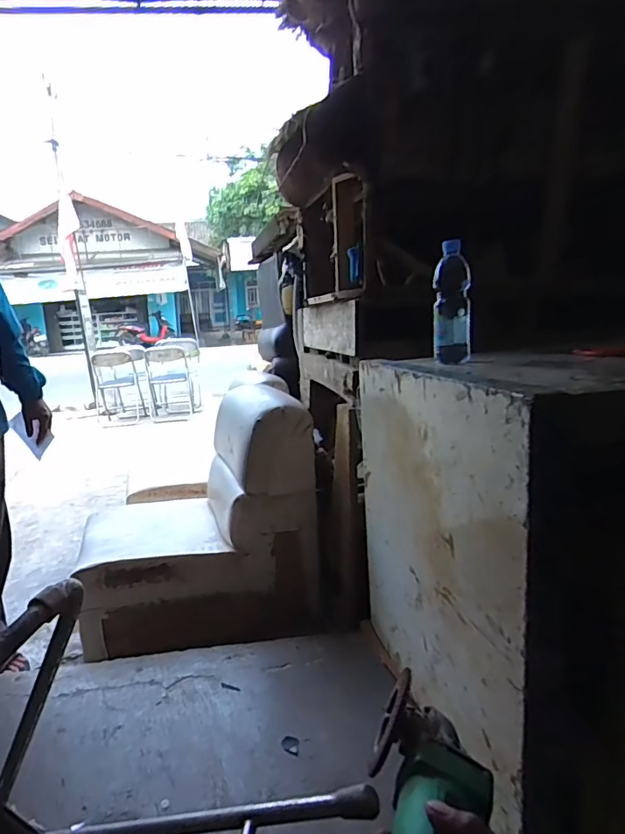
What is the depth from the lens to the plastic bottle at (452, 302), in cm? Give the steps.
Edge pixels: (451, 239), (451, 364)
Actual size across the line of sight ≈ 25.3 cm
Apparent size = 364 - 239 = 125 px
Focal length ≈ 500 px
Depth = focal length · actual size / apparent size = 500 · 25.3 / 125 = 101.2 cm
